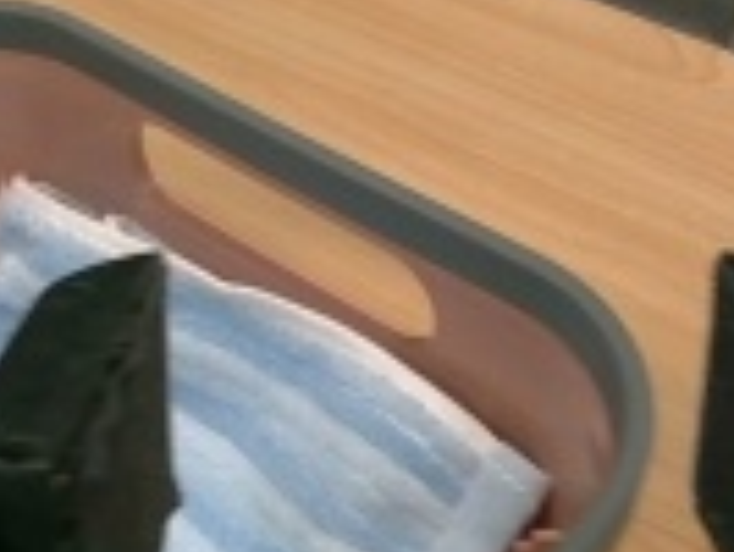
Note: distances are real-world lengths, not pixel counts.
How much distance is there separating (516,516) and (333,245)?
0.223ft

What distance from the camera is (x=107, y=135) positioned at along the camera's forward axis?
27.0 centimetres

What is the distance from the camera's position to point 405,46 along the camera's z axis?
41.1 cm

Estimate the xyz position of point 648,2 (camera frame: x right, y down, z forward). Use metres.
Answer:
(0.331, -0.322, 1.415)

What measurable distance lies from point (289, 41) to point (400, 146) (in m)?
0.07

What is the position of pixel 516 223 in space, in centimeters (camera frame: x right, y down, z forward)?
(4.3, -1.5, 34.8)

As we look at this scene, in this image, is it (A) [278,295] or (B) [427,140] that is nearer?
(A) [278,295]

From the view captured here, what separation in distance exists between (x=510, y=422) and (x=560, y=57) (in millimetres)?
212

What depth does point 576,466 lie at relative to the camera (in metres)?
0.21

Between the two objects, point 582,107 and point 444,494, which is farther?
point 582,107

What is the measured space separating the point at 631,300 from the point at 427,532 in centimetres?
12.4

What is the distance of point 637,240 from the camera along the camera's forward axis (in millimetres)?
344

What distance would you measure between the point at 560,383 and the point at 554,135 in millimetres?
180

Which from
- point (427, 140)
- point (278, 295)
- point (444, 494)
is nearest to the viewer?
point (444, 494)

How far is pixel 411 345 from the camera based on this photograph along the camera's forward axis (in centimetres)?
24.1

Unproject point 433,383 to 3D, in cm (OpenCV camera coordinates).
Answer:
(1.3, 2.1, 23.9)

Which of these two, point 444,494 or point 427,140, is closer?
point 444,494

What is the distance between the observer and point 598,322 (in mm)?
198

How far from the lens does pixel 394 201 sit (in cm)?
22.1

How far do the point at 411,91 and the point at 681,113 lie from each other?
87 millimetres

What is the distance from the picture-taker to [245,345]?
25.1 cm

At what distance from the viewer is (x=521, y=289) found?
0.21 m

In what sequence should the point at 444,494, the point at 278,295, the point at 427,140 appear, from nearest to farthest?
the point at 444,494
the point at 278,295
the point at 427,140
